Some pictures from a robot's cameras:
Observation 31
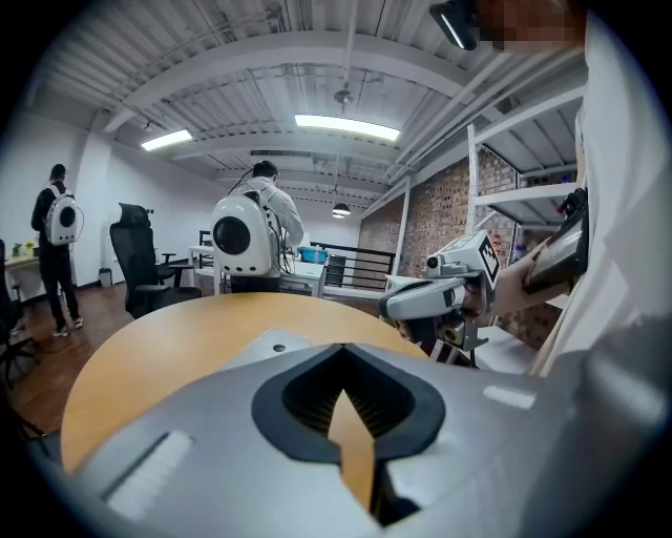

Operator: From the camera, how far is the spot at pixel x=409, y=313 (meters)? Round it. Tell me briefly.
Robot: It's about 0.15m away.
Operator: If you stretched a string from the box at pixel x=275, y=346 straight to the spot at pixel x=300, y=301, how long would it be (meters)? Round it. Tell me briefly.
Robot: Around 0.41m, point to point.
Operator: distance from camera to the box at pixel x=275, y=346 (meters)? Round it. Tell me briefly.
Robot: About 0.32m from the camera.
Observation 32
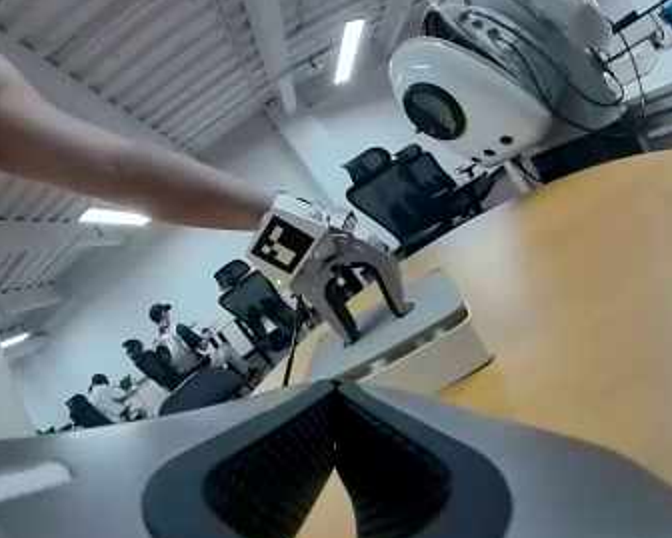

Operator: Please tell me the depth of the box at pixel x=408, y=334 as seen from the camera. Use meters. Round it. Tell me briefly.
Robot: Approximately 0.26m.
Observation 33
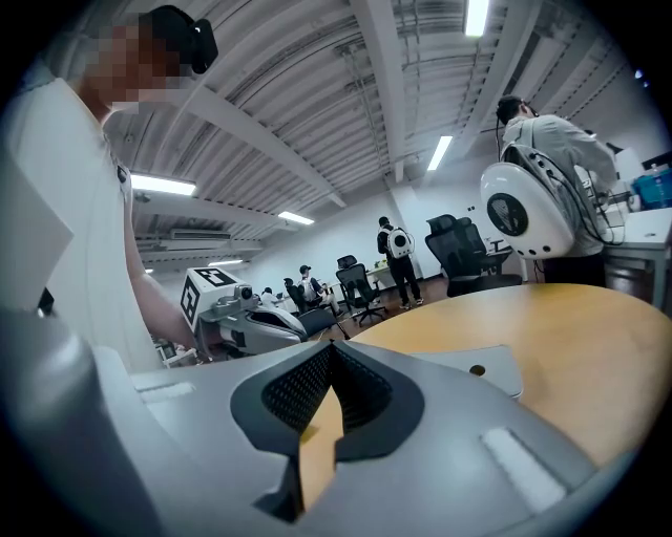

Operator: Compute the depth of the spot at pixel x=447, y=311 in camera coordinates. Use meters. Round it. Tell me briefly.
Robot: Depth: 0.46m.
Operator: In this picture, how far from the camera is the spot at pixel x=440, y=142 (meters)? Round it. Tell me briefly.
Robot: About 1.69m.
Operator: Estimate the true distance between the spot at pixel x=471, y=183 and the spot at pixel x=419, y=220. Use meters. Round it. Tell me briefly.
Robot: About 1.78m apart.
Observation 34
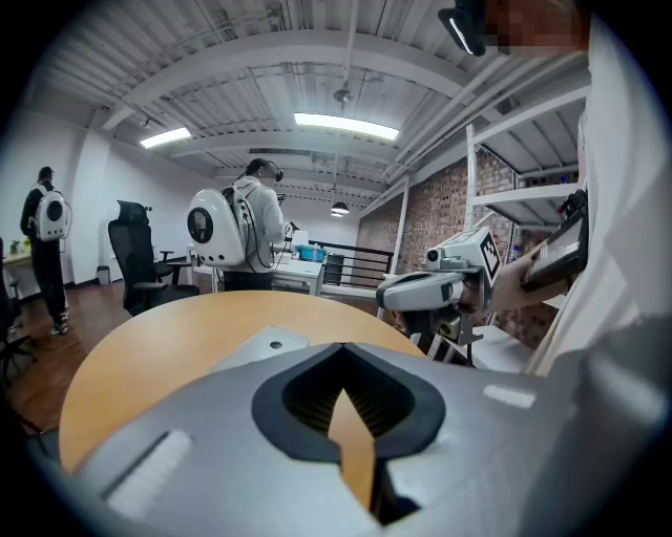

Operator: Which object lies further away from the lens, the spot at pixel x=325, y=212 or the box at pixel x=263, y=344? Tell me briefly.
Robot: The farther one is the spot at pixel x=325, y=212.
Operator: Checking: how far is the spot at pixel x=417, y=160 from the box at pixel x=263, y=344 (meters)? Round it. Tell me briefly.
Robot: It's about 2.64m.
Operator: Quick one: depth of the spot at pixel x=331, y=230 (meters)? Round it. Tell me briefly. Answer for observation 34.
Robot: 4.54m.
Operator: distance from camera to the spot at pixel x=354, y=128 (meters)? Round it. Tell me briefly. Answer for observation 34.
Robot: Roughly 1.32m.
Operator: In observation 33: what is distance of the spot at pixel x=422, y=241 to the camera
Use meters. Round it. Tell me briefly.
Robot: Close to 3.32m.
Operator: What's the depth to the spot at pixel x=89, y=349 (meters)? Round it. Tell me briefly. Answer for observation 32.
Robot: Somewhere near 3.48m.
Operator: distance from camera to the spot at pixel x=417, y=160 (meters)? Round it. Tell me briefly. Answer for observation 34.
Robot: Somewhere near 1.87m.
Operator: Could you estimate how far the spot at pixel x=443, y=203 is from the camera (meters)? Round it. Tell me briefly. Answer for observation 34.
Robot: About 1.56m.
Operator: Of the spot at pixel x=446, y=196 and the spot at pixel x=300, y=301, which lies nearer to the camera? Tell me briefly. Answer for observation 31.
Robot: The spot at pixel x=300, y=301 is nearer the lens.
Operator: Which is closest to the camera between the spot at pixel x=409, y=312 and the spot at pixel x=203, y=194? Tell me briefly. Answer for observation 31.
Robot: The spot at pixel x=409, y=312, by the look of it.
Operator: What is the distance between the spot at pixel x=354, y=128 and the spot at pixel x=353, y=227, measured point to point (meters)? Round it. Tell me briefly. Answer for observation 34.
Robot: roughly 3.23m
